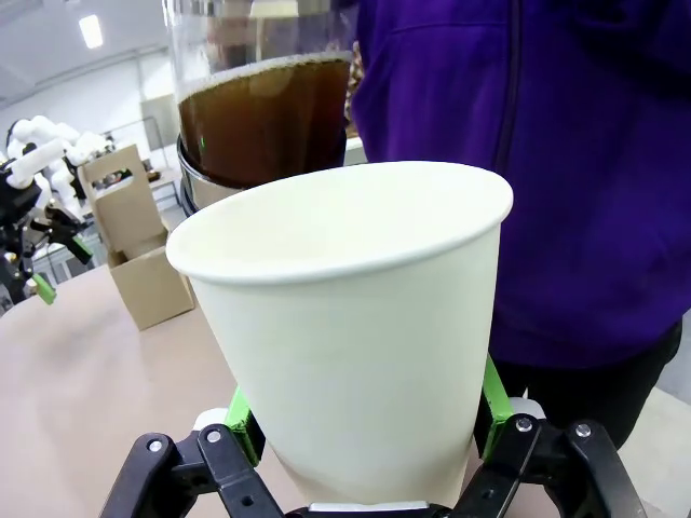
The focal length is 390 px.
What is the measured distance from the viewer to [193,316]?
1.512 feet

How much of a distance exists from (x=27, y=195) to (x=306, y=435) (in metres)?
0.463

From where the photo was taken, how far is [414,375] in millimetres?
74

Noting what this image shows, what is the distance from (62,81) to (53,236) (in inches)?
235.18

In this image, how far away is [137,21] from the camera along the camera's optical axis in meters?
3.555

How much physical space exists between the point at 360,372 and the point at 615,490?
6.5cm

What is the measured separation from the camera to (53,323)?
1.734ft

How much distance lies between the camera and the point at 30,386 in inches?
14.35

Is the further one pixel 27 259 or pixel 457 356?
pixel 27 259

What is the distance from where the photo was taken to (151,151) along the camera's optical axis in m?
5.245

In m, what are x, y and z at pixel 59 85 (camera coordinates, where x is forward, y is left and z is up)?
(4.188, 4.188, 2.666)

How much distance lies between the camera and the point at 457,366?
0.262ft

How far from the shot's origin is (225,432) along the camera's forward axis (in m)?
0.095

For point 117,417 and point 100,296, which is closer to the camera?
point 117,417

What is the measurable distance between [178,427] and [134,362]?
143mm

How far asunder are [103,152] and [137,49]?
4191mm

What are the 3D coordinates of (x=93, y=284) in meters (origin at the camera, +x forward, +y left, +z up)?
(0.657, 0.494, -0.033)

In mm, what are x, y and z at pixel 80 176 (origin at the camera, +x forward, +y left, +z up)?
(423, 349, 120)

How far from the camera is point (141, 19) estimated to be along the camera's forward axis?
11.742ft

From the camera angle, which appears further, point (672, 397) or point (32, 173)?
point (672, 397)

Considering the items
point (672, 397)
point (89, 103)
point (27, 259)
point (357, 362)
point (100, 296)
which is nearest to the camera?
point (357, 362)

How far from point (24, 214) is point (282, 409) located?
0.468 m

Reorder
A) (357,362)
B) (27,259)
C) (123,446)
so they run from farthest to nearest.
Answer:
(27,259) → (123,446) → (357,362)
